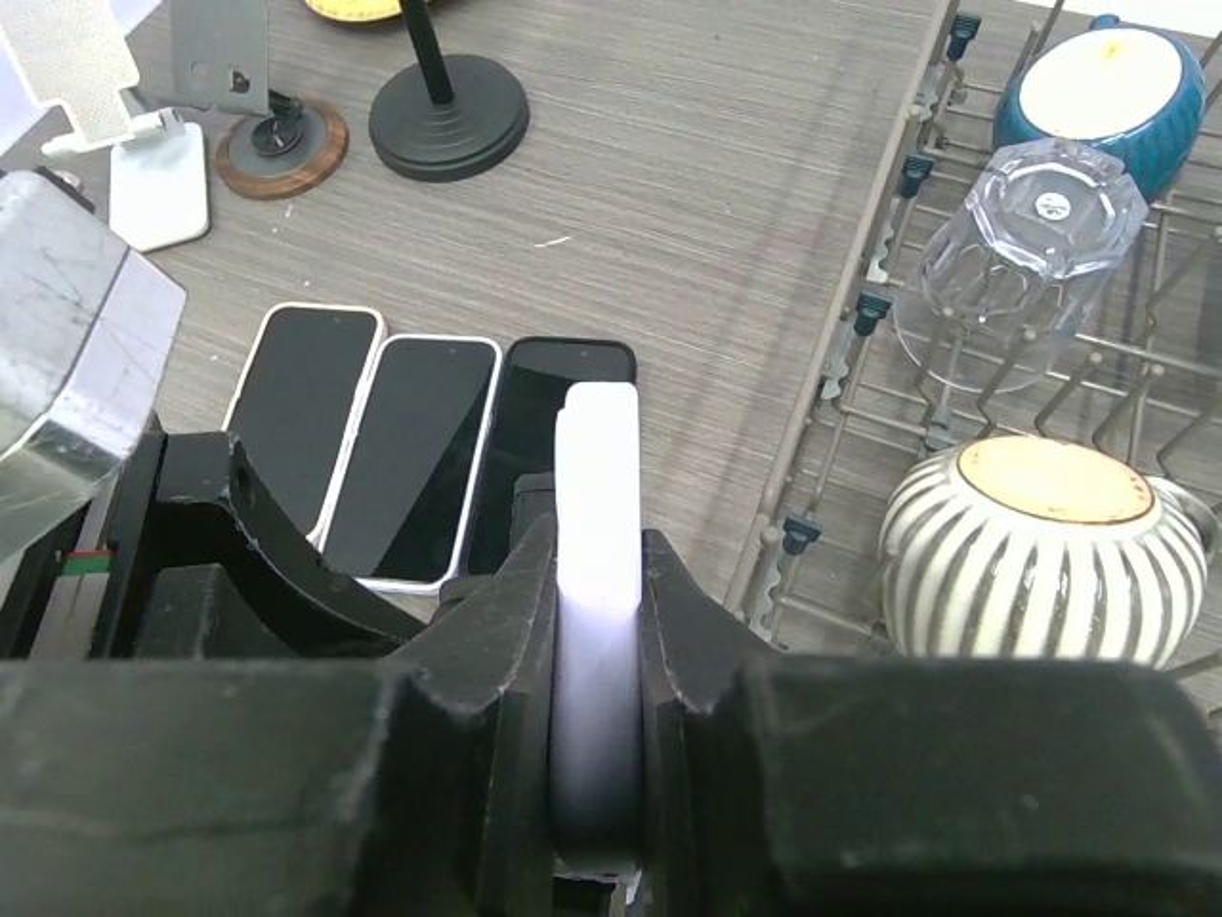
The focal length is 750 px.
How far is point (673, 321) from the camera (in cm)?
43.8
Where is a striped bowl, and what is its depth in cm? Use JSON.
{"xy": [1028, 545], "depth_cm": 22.7}
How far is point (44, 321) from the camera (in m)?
0.078
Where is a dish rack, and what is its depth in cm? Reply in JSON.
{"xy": [1135, 386], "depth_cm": 37.7}
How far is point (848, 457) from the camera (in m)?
0.393
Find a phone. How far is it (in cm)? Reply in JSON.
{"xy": [405, 488], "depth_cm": 39.2}
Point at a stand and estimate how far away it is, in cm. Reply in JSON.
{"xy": [447, 119], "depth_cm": 50.2}
